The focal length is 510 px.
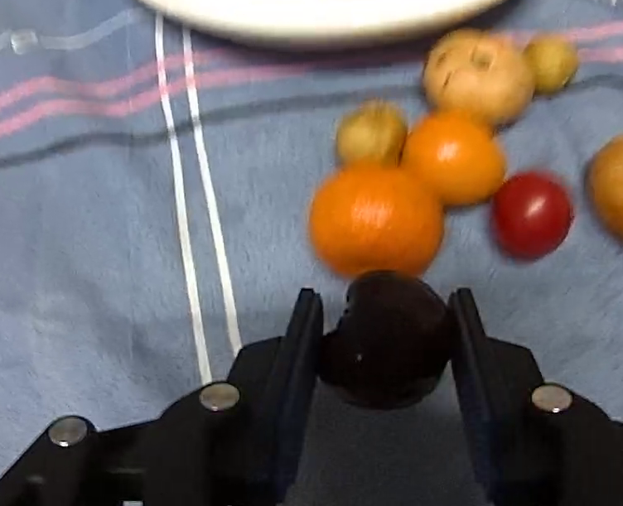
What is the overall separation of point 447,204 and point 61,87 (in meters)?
0.186

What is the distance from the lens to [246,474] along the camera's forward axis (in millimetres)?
73

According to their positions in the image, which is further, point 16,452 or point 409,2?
point 409,2

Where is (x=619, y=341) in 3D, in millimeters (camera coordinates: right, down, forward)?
(115, 38, 168)

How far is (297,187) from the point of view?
19.7 cm

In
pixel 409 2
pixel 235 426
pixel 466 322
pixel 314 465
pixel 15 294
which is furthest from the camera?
pixel 409 2

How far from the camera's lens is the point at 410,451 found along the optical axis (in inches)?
6.43

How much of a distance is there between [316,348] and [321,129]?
117 millimetres

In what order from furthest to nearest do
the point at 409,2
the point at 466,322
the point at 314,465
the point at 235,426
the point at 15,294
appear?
the point at 409,2
the point at 15,294
the point at 314,465
the point at 466,322
the point at 235,426

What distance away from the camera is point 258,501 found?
2.90 inches

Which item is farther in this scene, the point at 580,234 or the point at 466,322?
the point at 580,234

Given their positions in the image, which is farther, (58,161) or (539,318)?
(58,161)

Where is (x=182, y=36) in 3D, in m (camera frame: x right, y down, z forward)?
(-0.063, -0.099, 0.219)

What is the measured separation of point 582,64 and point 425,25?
0.290 ft

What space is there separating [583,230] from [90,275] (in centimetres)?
19.8

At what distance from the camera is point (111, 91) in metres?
0.216

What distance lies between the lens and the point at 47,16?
0.776 feet

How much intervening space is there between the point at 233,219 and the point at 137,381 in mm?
72

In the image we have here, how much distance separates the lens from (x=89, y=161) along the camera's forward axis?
205 millimetres

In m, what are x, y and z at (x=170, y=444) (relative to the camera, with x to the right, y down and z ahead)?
(-0.023, 0.030, 0.074)

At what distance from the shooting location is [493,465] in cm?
7.2

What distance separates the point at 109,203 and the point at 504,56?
174 millimetres

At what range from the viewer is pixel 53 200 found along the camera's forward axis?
0.661 ft
